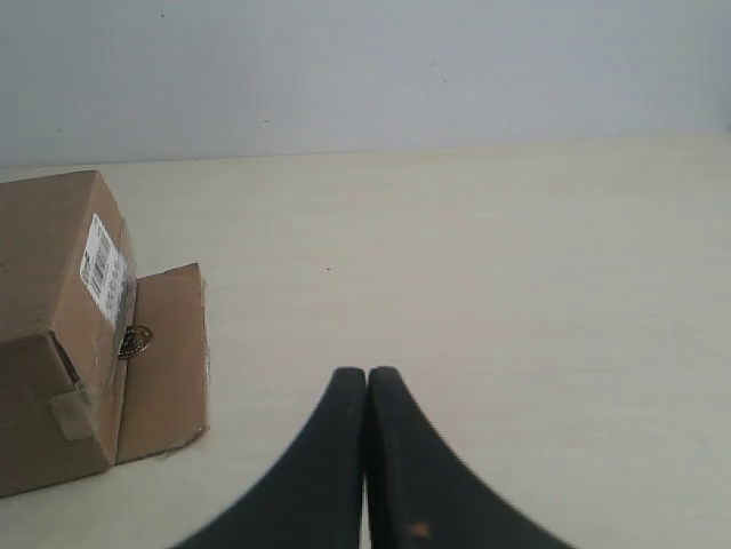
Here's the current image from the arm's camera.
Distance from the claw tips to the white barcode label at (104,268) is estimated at twenty-nine centimetres.
